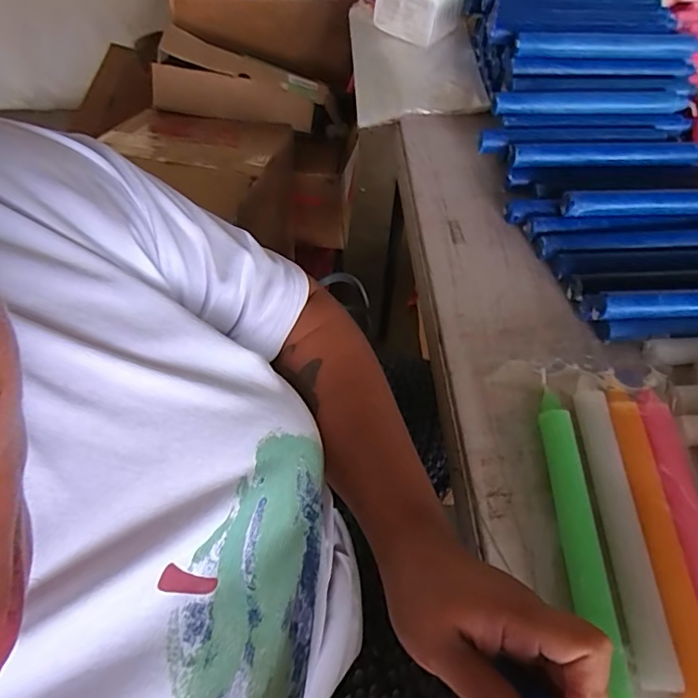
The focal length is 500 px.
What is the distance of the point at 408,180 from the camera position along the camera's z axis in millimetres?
547

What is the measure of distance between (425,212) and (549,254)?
0.13 m

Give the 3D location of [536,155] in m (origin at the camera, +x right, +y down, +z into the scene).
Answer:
(0.187, -0.193, 0.499)

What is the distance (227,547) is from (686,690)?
281 mm

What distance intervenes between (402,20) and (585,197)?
1.166ft

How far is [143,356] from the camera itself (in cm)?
22.2

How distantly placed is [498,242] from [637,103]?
223mm

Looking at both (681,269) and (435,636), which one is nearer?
(435,636)

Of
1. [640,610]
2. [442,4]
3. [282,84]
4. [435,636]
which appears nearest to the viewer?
[435,636]

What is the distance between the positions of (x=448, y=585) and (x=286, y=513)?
0.288ft

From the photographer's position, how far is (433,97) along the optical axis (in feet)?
1.94

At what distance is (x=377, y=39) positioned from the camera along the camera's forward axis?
2.208 ft

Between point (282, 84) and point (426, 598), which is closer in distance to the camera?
point (426, 598)

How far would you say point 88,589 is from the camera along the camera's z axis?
179 mm

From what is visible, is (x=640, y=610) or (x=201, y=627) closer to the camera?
(x=201, y=627)

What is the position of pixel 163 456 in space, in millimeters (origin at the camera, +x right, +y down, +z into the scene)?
(-80, 47, 216)

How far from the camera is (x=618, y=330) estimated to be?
410mm

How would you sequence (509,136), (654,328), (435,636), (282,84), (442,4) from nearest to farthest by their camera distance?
1. (435,636)
2. (654,328)
3. (509,136)
4. (442,4)
5. (282,84)

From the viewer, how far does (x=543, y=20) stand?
1.798ft

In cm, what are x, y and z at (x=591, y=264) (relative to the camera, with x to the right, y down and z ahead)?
(21.7, -7.6, 44.9)

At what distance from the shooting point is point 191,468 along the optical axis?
22.2 cm

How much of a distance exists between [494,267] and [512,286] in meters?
0.03

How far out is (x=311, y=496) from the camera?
11.00 inches
